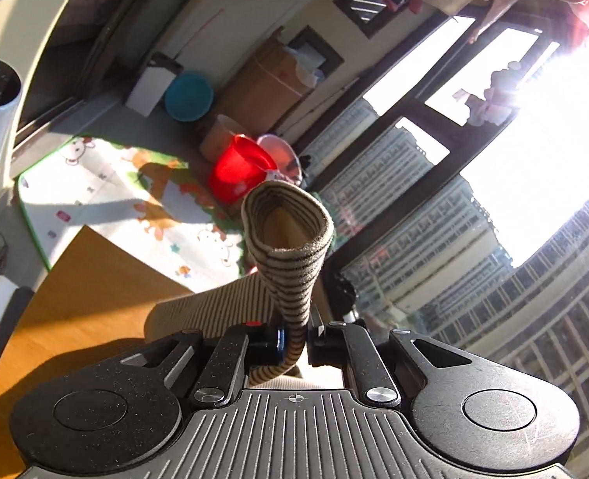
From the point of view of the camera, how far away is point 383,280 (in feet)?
4.407

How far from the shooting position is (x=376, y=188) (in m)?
1.640

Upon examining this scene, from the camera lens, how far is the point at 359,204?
169.1 centimetres

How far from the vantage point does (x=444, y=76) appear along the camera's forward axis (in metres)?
1.464

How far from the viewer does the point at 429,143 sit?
1.466m

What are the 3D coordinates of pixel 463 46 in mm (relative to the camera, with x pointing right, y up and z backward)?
(1098, 1253, -1337)

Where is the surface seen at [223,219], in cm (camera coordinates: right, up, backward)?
(-38.5, 11.1, -155.7)

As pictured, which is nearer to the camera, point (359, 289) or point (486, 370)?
point (486, 370)

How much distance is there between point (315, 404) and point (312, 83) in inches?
86.25

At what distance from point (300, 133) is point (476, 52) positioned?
162.5 cm

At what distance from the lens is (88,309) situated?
10.23 inches

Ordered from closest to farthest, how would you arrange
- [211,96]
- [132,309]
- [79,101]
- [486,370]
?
[486,370], [132,309], [79,101], [211,96]

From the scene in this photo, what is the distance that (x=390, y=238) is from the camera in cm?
140.7

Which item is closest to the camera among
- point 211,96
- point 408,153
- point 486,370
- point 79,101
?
point 486,370

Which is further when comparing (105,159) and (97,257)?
(105,159)

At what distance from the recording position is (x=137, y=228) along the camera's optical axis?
103.7 centimetres

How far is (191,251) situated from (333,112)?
1.777 meters

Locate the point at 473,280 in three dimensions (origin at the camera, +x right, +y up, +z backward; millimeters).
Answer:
(731, -165, -1023)

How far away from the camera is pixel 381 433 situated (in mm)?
52

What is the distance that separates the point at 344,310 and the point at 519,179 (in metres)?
1.028

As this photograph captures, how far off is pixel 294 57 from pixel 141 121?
1.101m

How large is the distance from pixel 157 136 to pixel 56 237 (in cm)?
107.1

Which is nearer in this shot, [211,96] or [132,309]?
[132,309]
